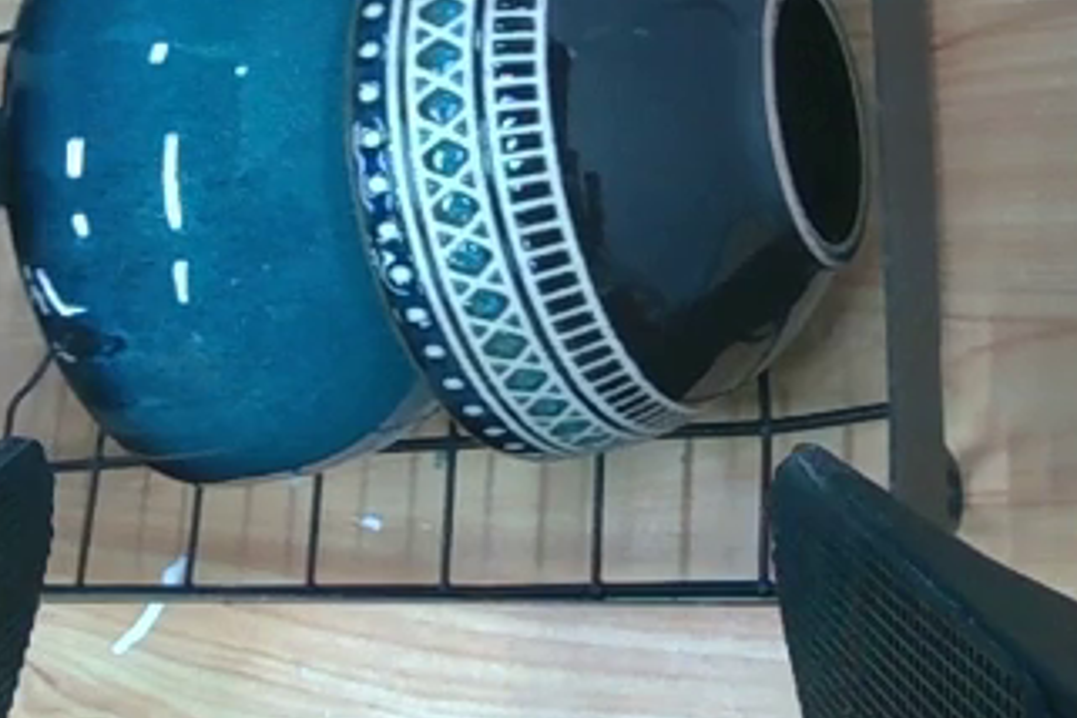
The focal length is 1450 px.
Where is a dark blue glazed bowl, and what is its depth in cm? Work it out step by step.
Pixel: (176, 105)
Edges: (7, 201), (348, 169)
Size in pixels = sqrt((348 - 7)**2 + (201 - 169)**2) = 342 px
Real size ~ 5.9 cm
Depth = focal length * real size / size in pixels = 1450 * 5.9 / 342 = 25.0 cm
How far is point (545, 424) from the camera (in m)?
0.247
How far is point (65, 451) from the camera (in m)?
0.408
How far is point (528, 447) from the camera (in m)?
0.255
